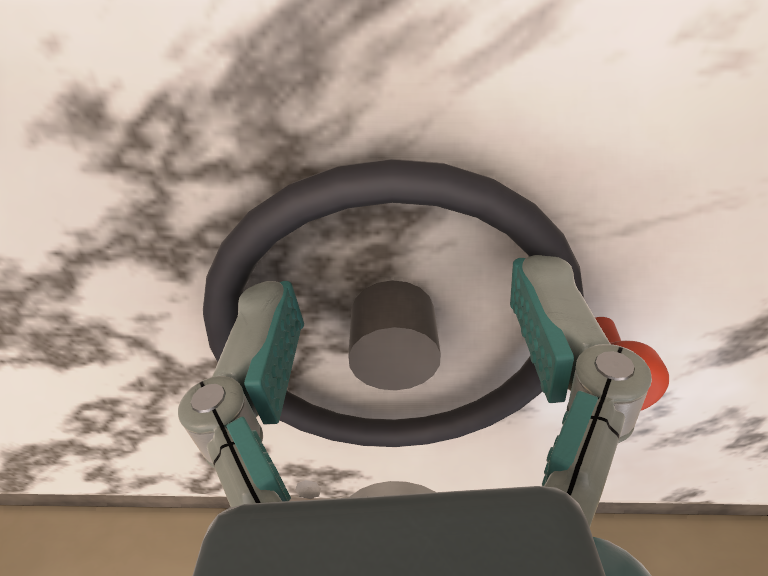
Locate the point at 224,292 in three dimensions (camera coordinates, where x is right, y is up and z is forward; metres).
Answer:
(-0.042, -0.001, 0.122)

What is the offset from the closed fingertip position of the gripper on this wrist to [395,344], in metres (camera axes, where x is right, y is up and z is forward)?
(-0.002, -0.011, 0.007)

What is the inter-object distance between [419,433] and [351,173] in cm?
10.0

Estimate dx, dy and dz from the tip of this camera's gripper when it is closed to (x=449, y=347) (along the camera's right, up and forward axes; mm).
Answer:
(17, -16, 38)

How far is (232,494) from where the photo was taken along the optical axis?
0.08 metres

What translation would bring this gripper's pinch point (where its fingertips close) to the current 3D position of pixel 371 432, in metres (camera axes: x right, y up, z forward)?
(-0.009, -0.047, 0.045)

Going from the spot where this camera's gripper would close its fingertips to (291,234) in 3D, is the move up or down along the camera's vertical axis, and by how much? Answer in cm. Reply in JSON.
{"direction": "up", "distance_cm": 1.9}

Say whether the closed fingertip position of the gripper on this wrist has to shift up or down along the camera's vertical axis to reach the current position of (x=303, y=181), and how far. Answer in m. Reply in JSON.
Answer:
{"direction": "up", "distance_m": 0.028}

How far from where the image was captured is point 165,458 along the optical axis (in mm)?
199

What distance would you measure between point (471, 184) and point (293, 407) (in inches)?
3.77

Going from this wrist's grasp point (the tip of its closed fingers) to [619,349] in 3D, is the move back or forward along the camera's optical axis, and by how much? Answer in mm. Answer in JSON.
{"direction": "back", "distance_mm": 30}

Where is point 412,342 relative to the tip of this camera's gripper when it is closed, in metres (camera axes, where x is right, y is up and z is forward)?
(0.003, -0.011, 0.007)

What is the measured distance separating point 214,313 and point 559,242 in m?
0.09

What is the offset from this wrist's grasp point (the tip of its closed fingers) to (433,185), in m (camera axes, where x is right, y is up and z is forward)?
(0.006, 0.027, -0.017)

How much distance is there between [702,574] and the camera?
173.0 cm

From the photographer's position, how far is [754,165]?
0.387 ft

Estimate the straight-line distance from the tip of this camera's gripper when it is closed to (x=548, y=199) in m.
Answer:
0.05

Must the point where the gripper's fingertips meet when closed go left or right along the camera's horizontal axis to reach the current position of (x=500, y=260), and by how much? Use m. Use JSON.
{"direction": "right", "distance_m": 0.029}

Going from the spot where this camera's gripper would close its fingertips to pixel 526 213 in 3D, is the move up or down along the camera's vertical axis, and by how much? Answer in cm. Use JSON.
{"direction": "up", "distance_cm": 2.2}

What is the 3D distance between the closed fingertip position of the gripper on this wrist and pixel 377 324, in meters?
0.01
